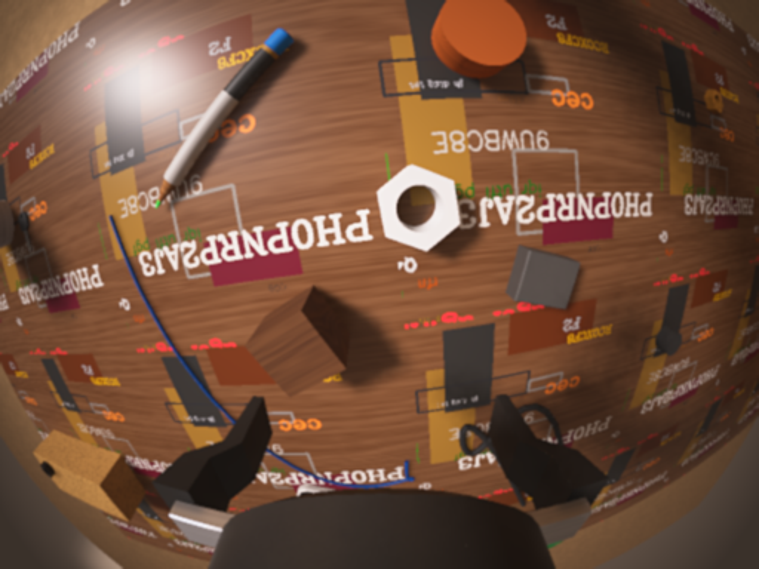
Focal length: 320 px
<question>Left or right of the gripper: the block at <301, 343>?</question>
<answer>left</answer>
<question>I need the offset from my fingertips to the block at <541, 277> along my own left/right, up/down and forward/back axes.</question>
<answer>97 mm to the right, 29 mm up, 81 mm forward</answer>
<question>How far off is the cylinder from the fingertips in each gripper direction?</question>
<answer>50 mm to the right, 160 mm up, 68 mm forward</answer>
<question>Does the end effector need a leftward or rightward shift to align with the nut at <442, 209>?</question>
<answer>right</answer>
<question>Check whether the surface at <454, 365> sits less than 200 mm away from the jaw tips. Answer yes or no.</question>
<answer>yes</answer>
